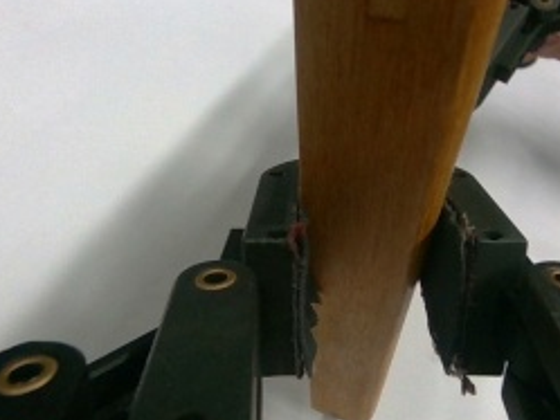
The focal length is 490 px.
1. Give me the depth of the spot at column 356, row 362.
It's roughly 4.9in from the lens.
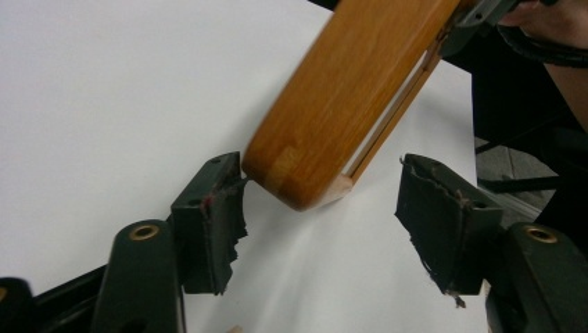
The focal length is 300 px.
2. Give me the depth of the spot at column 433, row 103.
It's roughly 14.1in from the lens.
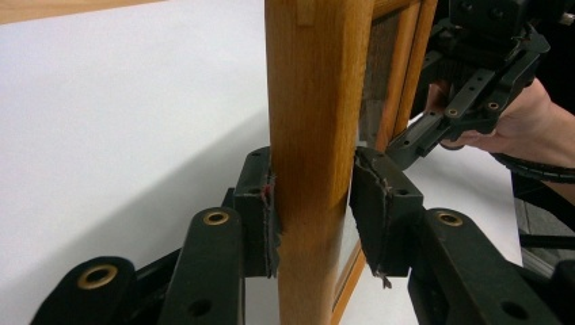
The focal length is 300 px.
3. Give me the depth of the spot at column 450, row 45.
It's roughly 8.0in from the lens.
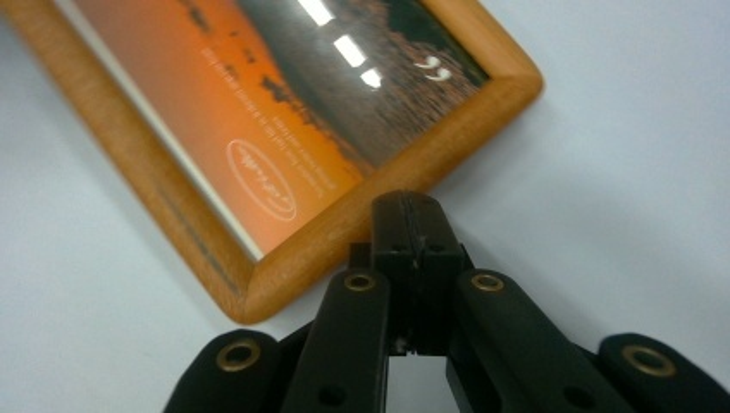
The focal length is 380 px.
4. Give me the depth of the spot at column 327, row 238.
It's roughly 4.9in from the lens.
